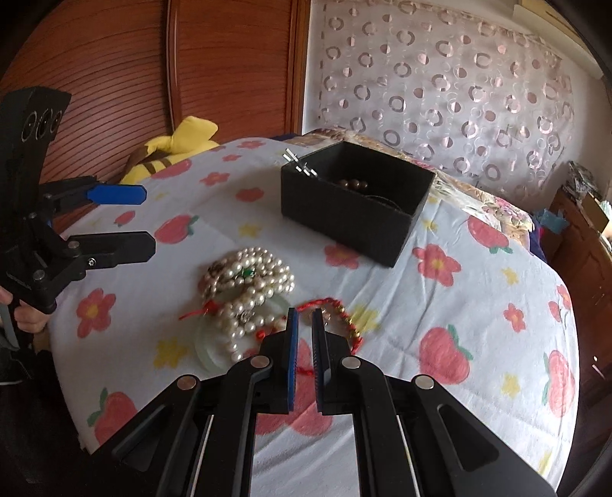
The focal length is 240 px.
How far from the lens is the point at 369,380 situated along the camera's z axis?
6.7 centimetres

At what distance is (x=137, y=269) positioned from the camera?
18.2 cm

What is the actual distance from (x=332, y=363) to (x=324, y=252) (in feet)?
0.45

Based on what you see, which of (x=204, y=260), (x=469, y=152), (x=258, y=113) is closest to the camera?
(x=204, y=260)

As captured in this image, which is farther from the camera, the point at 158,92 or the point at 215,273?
the point at 158,92

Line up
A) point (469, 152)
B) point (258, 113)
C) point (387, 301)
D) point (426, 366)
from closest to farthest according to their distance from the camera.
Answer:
point (426, 366) < point (387, 301) < point (258, 113) < point (469, 152)

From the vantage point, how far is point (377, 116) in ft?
5.61

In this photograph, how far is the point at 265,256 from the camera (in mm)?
191

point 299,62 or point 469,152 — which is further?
point 469,152

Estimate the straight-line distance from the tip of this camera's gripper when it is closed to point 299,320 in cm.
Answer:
3.4

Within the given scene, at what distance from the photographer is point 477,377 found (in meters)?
0.12

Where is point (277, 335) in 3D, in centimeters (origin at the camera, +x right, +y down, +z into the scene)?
(-1.1, 3.3, 9.6)

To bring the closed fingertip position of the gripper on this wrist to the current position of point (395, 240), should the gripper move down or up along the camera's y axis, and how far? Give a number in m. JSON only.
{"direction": "up", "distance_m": 0.051}

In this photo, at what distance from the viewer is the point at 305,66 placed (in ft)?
5.54

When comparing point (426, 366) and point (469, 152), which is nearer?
point (426, 366)

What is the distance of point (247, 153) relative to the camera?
0.38m

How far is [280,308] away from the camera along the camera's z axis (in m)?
0.16

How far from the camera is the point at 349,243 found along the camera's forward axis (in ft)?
0.69

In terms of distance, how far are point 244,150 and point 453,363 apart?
441mm

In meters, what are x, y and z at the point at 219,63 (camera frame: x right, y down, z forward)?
(-0.347, -0.787, 0.663)

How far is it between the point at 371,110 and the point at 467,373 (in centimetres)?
214.0

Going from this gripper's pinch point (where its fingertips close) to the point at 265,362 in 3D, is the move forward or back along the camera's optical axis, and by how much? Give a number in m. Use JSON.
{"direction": "back", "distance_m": 0.052}

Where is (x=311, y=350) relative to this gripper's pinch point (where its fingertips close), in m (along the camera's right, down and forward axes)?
(0.003, 0.024, 0.017)

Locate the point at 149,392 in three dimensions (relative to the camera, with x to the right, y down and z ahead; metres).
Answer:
(-0.102, 0.088, 0.111)

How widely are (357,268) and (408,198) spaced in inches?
5.06

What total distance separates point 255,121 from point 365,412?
1.23m

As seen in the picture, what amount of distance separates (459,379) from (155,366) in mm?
214
